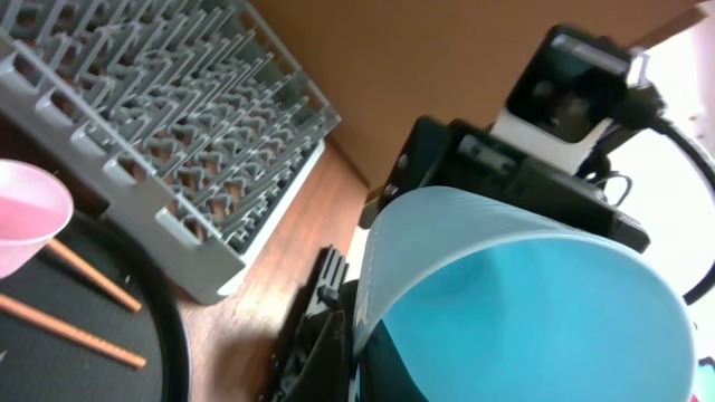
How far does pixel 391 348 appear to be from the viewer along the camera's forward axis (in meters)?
0.072

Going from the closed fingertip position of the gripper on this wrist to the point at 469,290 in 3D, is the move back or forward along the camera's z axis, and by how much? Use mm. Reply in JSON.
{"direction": "forward", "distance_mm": 54}

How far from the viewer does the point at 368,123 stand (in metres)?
0.852

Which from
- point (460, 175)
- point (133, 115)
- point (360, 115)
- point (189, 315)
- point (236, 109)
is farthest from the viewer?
point (360, 115)

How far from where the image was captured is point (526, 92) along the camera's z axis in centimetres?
18.0

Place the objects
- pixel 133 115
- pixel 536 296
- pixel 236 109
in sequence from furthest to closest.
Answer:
pixel 236 109 > pixel 133 115 > pixel 536 296

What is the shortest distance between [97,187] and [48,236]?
12.1cm

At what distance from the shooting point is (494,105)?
764mm

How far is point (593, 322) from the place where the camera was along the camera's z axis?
114mm

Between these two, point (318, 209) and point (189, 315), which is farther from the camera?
point (318, 209)

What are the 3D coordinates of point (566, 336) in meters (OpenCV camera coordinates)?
(0.070, 0.045, 0.121)

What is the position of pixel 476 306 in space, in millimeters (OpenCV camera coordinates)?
(48, 42, 147)

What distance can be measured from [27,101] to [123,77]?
0.176 m

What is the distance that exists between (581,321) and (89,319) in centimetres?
42.2

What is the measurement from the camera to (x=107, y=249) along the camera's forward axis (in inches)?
15.64

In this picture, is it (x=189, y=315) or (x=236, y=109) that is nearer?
(x=189, y=315)

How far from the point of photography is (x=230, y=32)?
707 millimetres

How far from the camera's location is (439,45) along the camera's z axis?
28.33 inches

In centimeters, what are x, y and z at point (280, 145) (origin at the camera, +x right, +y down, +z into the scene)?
(-15.2, -11.1, 71.4)

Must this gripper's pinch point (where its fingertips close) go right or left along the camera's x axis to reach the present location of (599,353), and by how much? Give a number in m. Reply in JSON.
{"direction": "right", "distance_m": 0.077}

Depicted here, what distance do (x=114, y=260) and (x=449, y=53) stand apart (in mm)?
666

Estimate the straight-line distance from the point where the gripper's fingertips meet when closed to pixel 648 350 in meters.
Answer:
0.085

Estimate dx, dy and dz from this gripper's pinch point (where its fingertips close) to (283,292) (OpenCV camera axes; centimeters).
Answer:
(-11.9, 11.1, 48.6)

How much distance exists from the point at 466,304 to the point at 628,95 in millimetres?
119

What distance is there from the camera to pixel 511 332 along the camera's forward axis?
0.135 meters

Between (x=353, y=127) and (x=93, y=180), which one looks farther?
(x=353, y=127)

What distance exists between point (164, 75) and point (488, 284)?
23.03 inches
